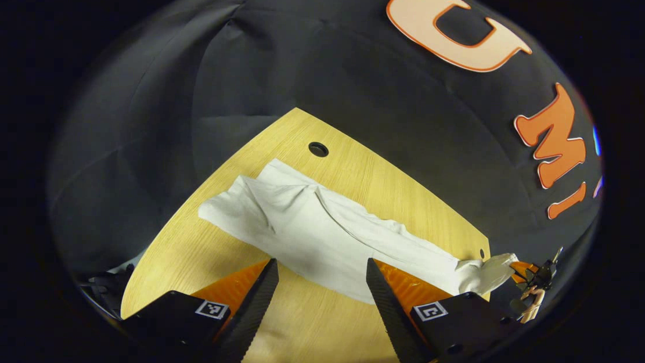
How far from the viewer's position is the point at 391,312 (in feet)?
0.266

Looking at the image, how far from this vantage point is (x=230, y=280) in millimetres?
102

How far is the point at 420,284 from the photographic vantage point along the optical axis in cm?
10.1

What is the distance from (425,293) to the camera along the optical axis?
8.9 centimetres

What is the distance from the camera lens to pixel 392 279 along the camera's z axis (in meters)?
0.113

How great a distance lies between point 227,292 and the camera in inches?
3.43

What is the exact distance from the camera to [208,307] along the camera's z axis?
0.063 meters

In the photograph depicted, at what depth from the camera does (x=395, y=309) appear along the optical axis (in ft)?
0.253
